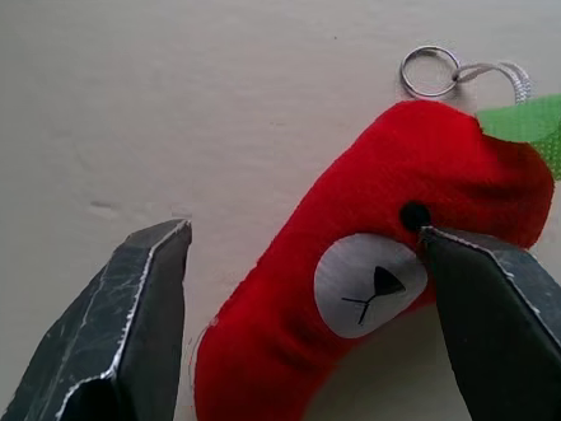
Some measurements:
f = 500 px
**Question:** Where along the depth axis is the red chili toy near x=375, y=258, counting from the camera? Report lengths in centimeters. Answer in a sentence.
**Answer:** The red chili toy near x=375, y=258 sits 10.9 cm from the camera.

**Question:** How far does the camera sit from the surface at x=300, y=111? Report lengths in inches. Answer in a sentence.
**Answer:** The range from the camera to the surface at x=300, y=111 is 5.7 in.

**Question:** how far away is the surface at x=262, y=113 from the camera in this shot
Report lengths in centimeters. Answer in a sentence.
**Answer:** Along the camera's viewing axis, the surface at x=262, y=113 is 14.6 cm out.

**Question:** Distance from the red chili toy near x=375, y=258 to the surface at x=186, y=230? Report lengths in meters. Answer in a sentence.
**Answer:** The Euclidean distance from the surface at x=186, y=230 to the red chili toy near x=375, y=258 measures 0.041 m.

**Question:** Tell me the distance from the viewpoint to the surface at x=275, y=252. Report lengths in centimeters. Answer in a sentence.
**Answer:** From where the picture was taken, the surface at x=275, y=252 is about 11.8 cm away.

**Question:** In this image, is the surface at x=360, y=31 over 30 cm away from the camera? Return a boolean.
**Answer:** false

